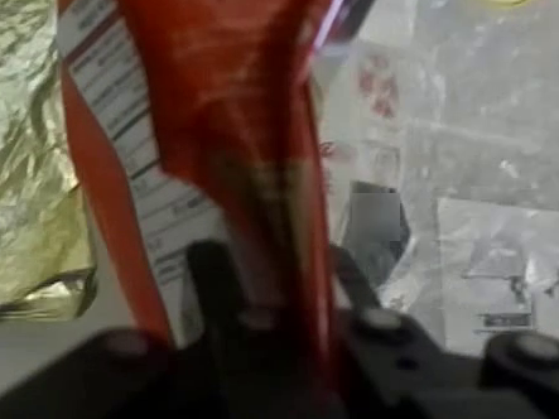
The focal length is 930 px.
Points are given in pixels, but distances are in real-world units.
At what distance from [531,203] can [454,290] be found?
0.245 feet

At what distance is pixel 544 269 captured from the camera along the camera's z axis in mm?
612

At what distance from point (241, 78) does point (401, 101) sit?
418mm

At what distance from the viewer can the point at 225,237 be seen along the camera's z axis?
0.151 metres

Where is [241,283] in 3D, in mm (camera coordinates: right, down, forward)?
(-6, 12, 148)

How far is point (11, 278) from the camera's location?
493mm

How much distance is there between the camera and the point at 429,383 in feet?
0.398

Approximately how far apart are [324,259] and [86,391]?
1.75 inches

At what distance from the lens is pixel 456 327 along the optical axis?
579 millimetres

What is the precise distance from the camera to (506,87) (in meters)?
0.567

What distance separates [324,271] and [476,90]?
444 mm

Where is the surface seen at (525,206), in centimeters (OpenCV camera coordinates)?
(14.4, -0.3, 60.1)

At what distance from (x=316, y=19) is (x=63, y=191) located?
389mm

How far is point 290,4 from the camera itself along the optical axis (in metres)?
0.138

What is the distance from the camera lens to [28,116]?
494 mm

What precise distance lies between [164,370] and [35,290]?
403 mm

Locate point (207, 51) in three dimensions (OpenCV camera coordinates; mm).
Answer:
(-11, -24, 140)

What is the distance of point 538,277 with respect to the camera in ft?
1.997
